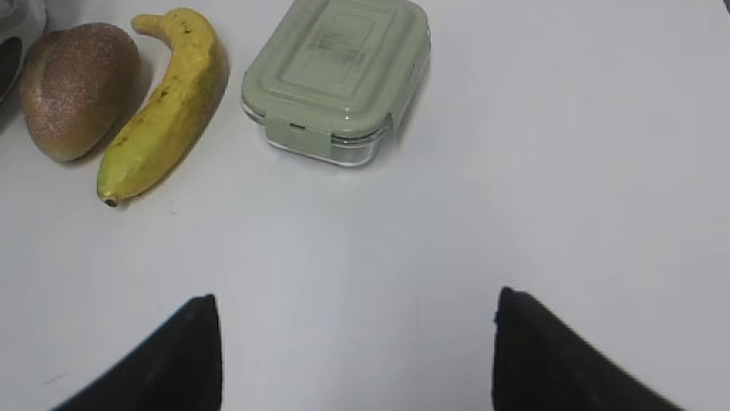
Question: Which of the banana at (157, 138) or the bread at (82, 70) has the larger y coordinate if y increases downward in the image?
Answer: The banana.

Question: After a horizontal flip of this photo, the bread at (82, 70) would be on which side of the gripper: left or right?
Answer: Right.

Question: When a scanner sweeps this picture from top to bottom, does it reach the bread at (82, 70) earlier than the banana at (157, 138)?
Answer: Yes.

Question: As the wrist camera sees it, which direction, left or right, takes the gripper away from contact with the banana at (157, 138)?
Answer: Right.

